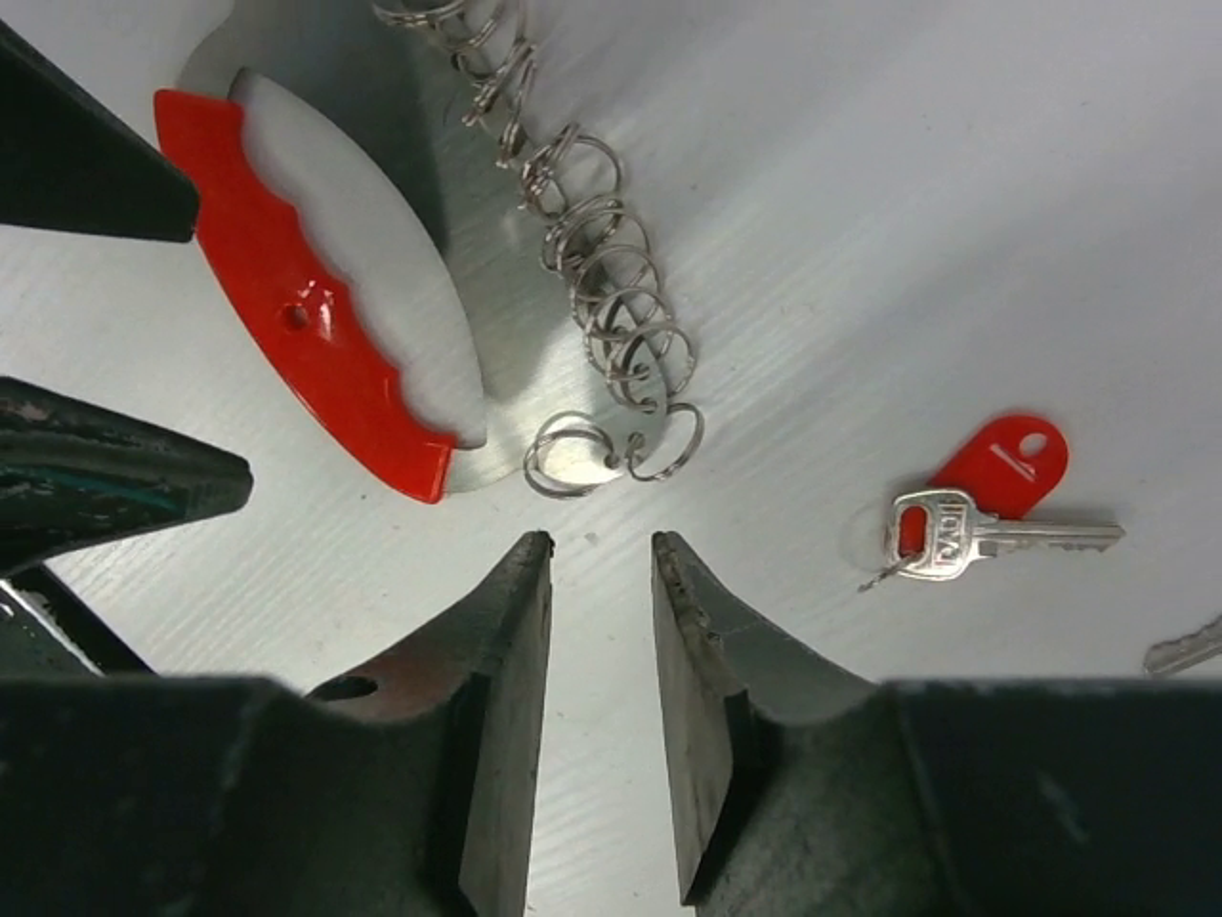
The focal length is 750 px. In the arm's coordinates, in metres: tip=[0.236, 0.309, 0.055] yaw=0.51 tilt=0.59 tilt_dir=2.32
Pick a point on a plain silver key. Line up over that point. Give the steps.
Plain silver key: pixel (961, 533)
Where the gripper would land: (630, 474)
Offset right in the picture ≈ 0.081 m
Offset up in the picture ≈ -0.010 m
Picture right, in the arm's axes = (cos(yaw), sin(yaw)) = (cos(0.51), sin(0.51)) = (0.873, 0.488)
Picture up, in the arm's axes = (-sin(yaw), cos(yaw)) = (-0.488, 0.873)
Move = offset right × picture right + offset up × picture up = 0.081 × (0.873, 0.488) + (-0.010) × (-0.488, 0.873) = (0.076, 0.031) m
New position = tip + move = (0.236, 0.309) + (0.076, 0.031) = (0.312, 0.340) m
Distance to move = √(0.076² + 0.031²) = 0.082 m
Lined up already (within 0.02 m)? 0.082 ≥ 0.02, so no
